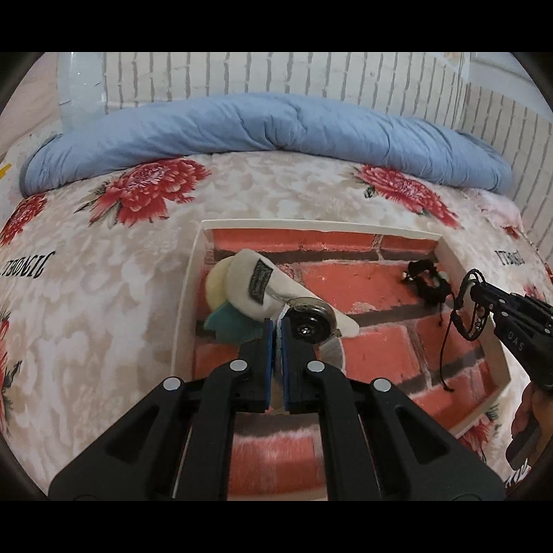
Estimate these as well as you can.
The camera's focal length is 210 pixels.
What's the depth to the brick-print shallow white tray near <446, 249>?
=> ~9.4 inches
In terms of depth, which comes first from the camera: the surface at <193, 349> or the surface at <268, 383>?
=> the surface at <268, 383>
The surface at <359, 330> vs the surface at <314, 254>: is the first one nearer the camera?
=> yes
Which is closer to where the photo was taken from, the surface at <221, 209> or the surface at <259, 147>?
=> the surface at <221, 209>
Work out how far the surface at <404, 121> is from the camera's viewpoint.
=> ~19.3 inches
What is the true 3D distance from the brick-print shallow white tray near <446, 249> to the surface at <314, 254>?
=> ~8.2 inches
